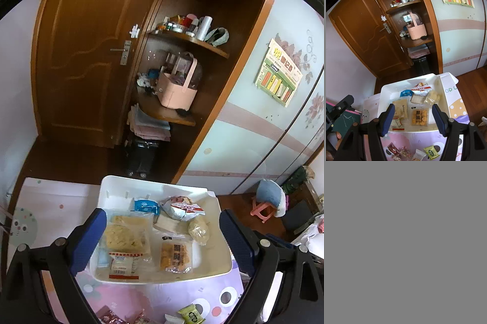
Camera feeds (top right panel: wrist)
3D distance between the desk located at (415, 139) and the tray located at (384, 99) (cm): 26.9
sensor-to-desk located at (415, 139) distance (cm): 26.6
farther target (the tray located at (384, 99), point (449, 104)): tray located at (384, 99)
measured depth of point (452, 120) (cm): 6.4
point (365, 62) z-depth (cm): 135.9
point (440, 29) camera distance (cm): 50.2
